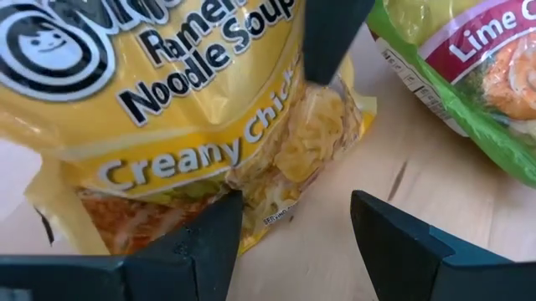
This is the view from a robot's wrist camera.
the yellow packet distance (gripper tips): 61 mm
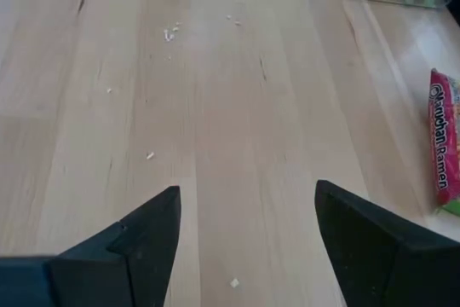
the Lime Chili Shrimp packet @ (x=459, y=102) distance (gripper tips): 252 mm
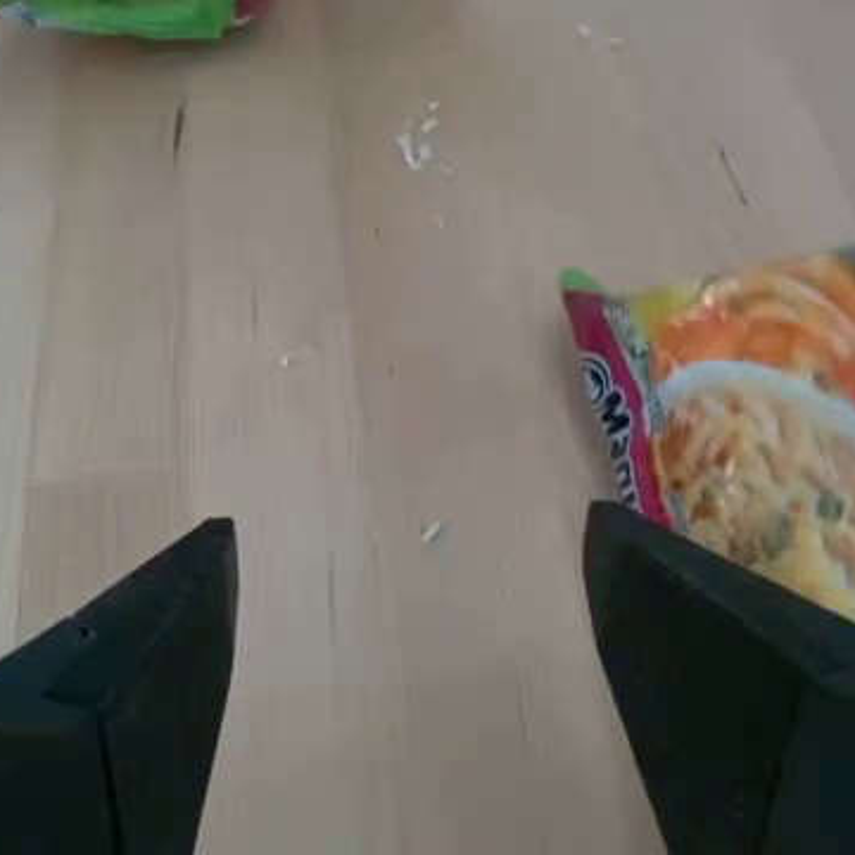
the Lime Chili Shrimp packet distance (gripper tips): 97 mm
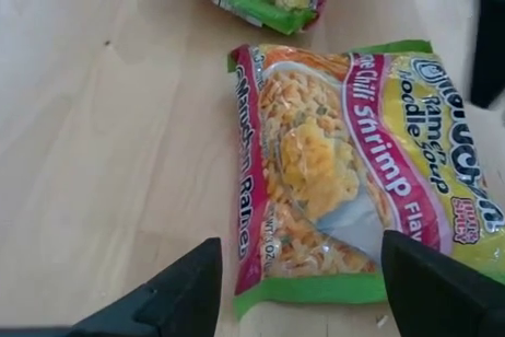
the Lime Chili Shrimp packet @ (x=360, y=165) distance (gripper tips): 51 mm
